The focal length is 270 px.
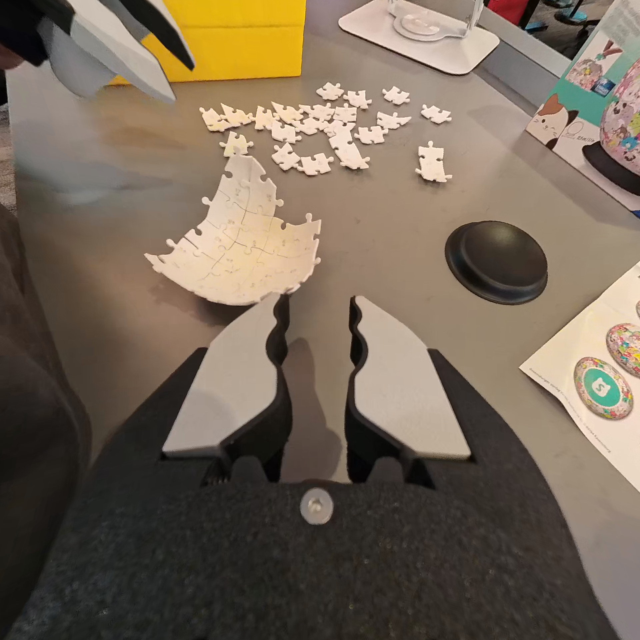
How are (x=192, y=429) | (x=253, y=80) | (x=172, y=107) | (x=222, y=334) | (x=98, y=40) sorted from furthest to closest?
(x=253, y=80) → (x=172, y=107) → (x=98, y=40) → (x=222, y=334) → (x=192, y=429)

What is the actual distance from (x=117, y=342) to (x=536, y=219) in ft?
1.289

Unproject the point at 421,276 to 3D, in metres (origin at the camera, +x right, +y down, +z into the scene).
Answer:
(0.089, -0.038, 0.235)

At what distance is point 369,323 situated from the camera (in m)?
0.105

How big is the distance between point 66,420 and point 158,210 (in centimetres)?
18.2

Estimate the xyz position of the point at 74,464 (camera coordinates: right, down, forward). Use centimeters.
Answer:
(-14.8, 8.7, 16.2)

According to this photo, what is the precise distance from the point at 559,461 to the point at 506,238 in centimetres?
17.8

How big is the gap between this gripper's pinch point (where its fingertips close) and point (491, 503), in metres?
0.107

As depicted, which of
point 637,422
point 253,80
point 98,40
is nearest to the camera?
point 98,40

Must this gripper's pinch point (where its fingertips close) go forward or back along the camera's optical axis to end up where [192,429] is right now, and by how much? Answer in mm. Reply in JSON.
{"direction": "back", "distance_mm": 77}

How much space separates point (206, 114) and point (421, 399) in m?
0.381

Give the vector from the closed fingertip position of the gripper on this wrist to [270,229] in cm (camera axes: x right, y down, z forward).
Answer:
(-4.0, -6.4, 7.8)

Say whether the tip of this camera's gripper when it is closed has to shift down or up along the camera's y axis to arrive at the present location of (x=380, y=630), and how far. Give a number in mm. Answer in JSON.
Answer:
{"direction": "down", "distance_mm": 53}

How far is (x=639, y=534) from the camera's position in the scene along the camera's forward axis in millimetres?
162

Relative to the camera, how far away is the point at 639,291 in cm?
24.0

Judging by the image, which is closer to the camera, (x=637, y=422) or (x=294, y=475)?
(x=294, y=475)

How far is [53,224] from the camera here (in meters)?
0.234

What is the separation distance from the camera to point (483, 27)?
0.457 m

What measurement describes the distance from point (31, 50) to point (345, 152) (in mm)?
243

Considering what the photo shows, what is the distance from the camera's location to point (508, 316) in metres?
0.222

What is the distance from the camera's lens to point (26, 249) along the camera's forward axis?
0.222m

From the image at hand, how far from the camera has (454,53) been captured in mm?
403

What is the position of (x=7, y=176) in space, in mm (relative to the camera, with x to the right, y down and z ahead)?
(-1283, -591, 1103)

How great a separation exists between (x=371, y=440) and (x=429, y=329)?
0.164 m

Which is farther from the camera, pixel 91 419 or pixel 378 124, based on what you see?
pixel 378 124

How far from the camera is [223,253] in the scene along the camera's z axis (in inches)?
8.32
